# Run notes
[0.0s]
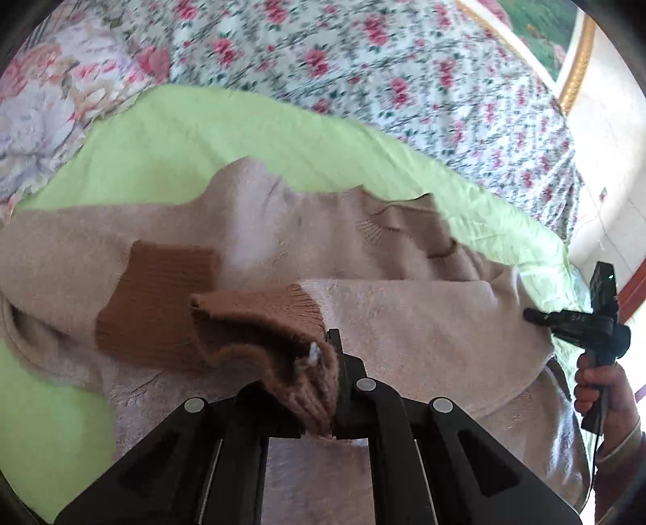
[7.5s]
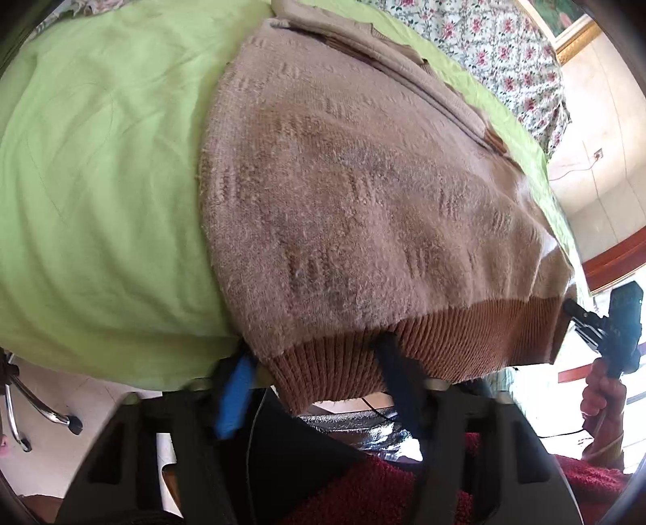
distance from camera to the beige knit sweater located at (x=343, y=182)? The beige knit sweater located at (x=343, y=182) is at a depth of 10.6 centimeters.
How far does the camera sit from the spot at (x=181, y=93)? From where the picture was taken, the spot at (x=181, y=93) is about 9.1 centimeters away.
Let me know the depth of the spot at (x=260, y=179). The photo places the spot at (x=260, y=179) at a depth of 9.3 centimeters.
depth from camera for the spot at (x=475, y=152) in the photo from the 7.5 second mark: The camera is separated from the spot at (x=475, y=152) in the photo from the 7.5 second mark by 27.5 centimeters.
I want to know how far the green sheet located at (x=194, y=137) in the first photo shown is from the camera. Judging by eye, the green sheet located at (x=194, y=137) in the first photo shown is 22.9 centimeters from the camera.
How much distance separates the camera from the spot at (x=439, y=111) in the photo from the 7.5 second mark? The photo places the spot at (x=439, y=111) in the photo from the 7.5 second mark at a depth of 26.1 centimeters.
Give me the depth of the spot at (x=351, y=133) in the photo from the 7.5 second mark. From where the picture was taken, the spot at (x=351, y=133) in the photo from the 7.5 second mark is about 11.1 centimeters away.
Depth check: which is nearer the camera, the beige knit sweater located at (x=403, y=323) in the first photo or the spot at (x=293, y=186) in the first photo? Of the beige knit sweater located at (x=403, y=323) in the first photo and the spot at (x=293, y=186) in the first photo, nearest the camera position is the beige knit sweater located at (x=403, y=323) in the first photo.
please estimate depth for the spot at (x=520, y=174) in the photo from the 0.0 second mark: The spot at (x=520, y=174) in the photo from the 0.0 second mark has a depth from the camera of 43.6 centimeters.
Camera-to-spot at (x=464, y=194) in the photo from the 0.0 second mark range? The photo places the spot at (x=464, y=194) in the photo from the 0.0 second mark at a depth of 38.9 centimeters.
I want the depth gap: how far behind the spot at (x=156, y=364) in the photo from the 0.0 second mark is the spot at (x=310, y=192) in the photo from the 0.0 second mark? From the viewpoint, the spot at (x=310, y=192) in the photo from the 0.0 second mark is farther than the spot at (x=156, y=364) in the photo from the 0.0 second mark by approximately 14.6 centimeters.
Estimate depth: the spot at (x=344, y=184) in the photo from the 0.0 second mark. The distance between the lens and the spot at (x=344, y=184) in the photo from the 0.0 second mark is 27.7 centimeters.
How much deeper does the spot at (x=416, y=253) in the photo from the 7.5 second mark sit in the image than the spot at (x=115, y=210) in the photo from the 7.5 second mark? With the spot at (x=115, y=210) in the photo from the 7.5 second mark set to zero depth, the spot at (x=416, y=253) in the photo from the 7.5 second mark sits at 5.2 centimeters.
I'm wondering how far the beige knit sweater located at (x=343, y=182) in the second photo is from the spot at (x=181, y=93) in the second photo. Going straight from the spot at (x=181, y=93) in the second photo to the beige knit sweater located at (x=343, y=182) in the second photo covers 9.9 centimeters.
